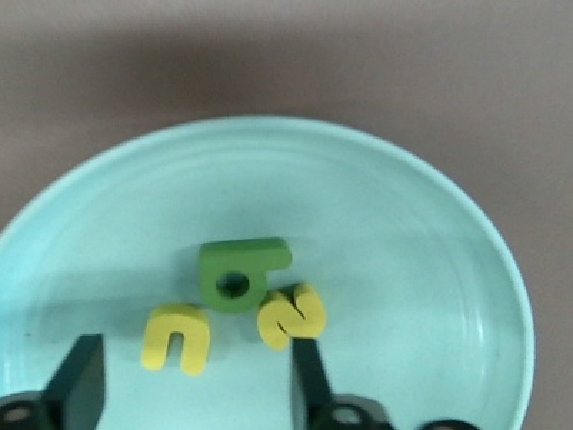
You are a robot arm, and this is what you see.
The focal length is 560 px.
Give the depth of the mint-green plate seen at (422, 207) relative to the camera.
About 19.3 cm
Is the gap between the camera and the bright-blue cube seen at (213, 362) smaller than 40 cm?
No bright-blue cube visible
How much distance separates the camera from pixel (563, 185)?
About 21.1 cm
